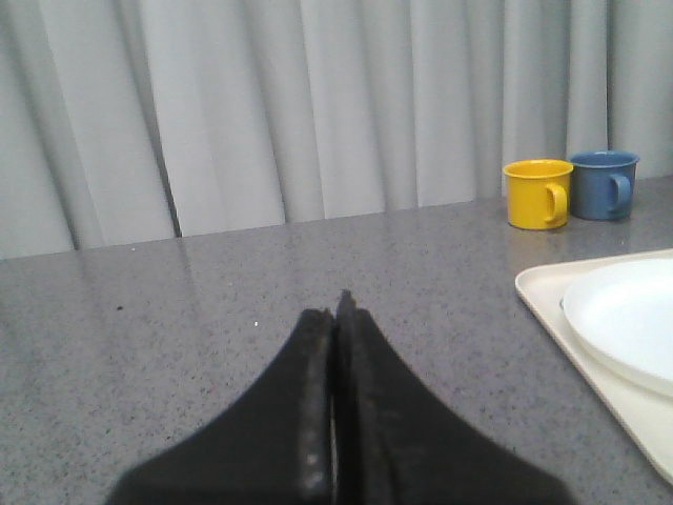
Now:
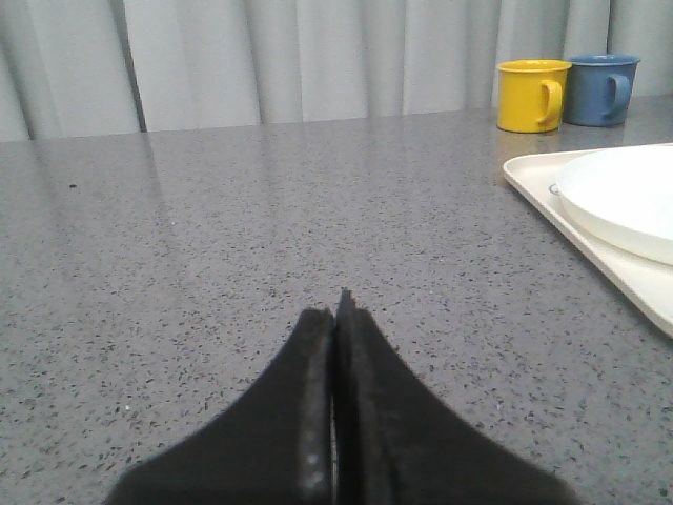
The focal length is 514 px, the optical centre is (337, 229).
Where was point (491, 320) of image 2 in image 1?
hidden
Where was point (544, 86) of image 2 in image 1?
[548, 190]
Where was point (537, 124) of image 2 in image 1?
[546, 223]
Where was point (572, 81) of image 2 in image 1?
[576, 181]
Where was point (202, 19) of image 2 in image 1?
[230, 135]
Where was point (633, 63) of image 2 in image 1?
[632, 163]
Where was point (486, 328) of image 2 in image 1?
hidden
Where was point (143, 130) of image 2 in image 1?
[178, 236]
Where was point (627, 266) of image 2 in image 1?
[629, 400]
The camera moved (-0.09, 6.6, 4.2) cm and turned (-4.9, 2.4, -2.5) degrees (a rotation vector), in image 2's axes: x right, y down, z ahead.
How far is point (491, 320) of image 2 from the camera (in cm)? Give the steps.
In image 1: hidden, so can't triangulate
Depth ≈ 26.2 cm
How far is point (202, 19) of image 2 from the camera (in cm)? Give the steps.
In image 1: (230, 135)
Lens distortion: small
With the camera's turn undone = (230, 135) rotated by (4.9, -2.4, 2.5) degrees = (210, 82)
Parallax in y = 82 − 19 = 63 px
Pixels from centre = 82 − 229 = -147 px
Depth = (focal length × move down − pixels from centre × move ahead) / parallax = (514 × 6.6 − (-147) × 4.2) / 63 = (3392.4 − (-617.4)) / 63 = 4009.8 / 63 = 63.6 cm
